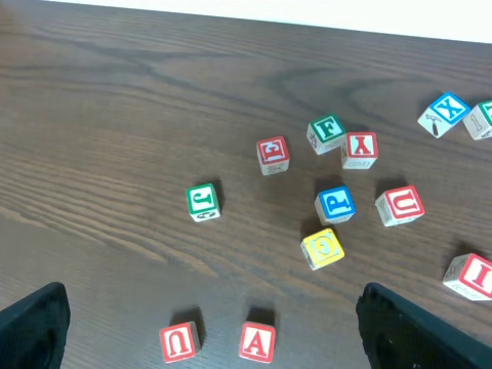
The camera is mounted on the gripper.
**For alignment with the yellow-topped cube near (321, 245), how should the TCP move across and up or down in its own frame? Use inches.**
To center the yellow-topped cube near (321, 245) on the tool axis, the gripper moves 4.2 in to the right and 4.8 in down.

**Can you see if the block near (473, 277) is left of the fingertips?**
No.

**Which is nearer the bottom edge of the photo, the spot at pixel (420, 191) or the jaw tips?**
The jaw tips are closer to the bottom edge than the spot at pixel (420, 191).

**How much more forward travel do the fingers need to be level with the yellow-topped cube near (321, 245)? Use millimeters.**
The gripper's remaining advance to be level with the yellow-topped cube near (321, 245) is 193 mm.

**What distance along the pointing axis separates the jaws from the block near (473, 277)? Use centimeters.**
Looking down the gripper's axis, the fingertips are behind the block near (473, 277) by 15.7 cm.

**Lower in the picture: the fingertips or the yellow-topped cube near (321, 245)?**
The fingertips are lower in the picture.

